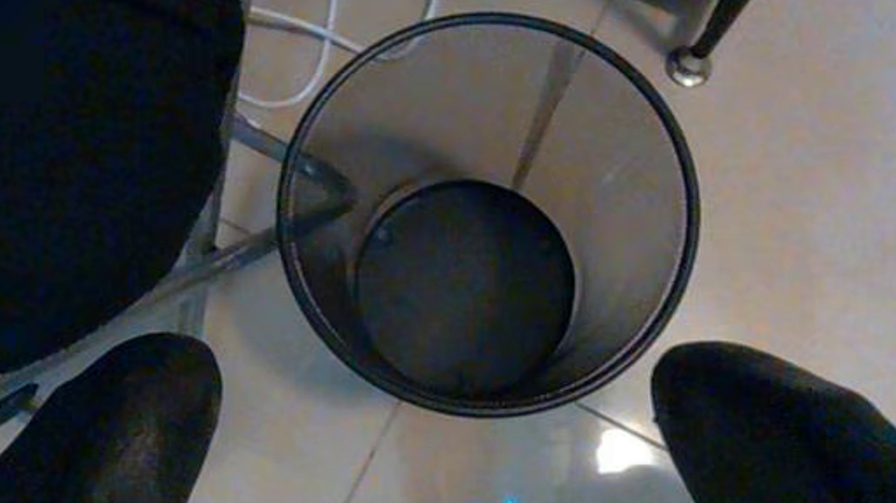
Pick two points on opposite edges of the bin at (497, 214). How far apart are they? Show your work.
True size ≈ 25.6 cm
Edges: (276, 214), (699, 214)
Size in the image = 699 − 276 = 423 px
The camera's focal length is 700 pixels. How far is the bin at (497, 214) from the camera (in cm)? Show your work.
Depth = focal length × true size ÷ size in the image = 700 × 25.6 ÷ 423 = 42.4 cm
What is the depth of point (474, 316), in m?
0.69
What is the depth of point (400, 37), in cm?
45.3
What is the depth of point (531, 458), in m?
0.66
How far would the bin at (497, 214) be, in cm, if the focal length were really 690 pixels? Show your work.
Depth = focal length × true size ÷ size in the image = 690 × 25.6 ÷ 423 = 41.8 cm
